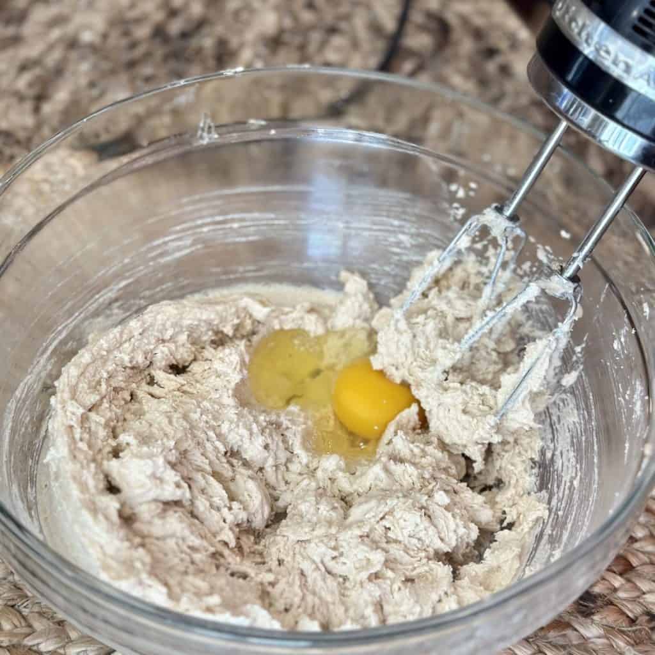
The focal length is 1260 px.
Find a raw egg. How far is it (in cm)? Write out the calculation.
Location: (328, 386)
Endpoints: (256, 346), (388, 421)
Span in the image = sqrt((388 - 256)^2 + (421 - 346)^2) = 152 px
Physical span: about 6.8 cm
Depth = focal length * physical span / span in the image = 1260 * 6.8 / 152 = 56.4 cm
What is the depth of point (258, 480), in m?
0.511
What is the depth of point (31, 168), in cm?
54.6
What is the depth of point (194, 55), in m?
0.731
